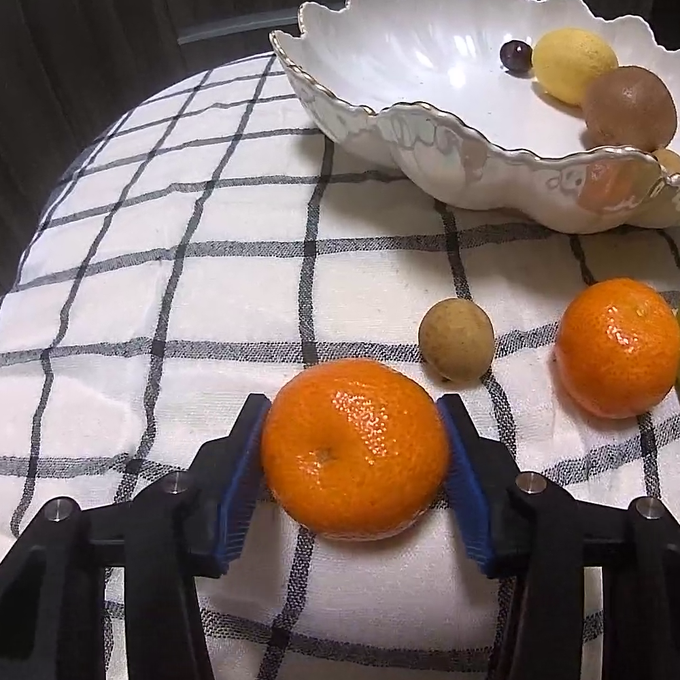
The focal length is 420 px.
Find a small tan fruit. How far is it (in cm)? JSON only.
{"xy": [453, 330], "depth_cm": 12.6}
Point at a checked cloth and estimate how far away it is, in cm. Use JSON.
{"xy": [212, 251], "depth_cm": 18.4}
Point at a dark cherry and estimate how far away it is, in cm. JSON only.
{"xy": [514, 52], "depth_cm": 25.4}
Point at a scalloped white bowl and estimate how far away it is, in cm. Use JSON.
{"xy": [400, 79], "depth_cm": 26.1}
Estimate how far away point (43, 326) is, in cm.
16.3
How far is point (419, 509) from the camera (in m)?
0.09
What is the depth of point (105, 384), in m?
0.14
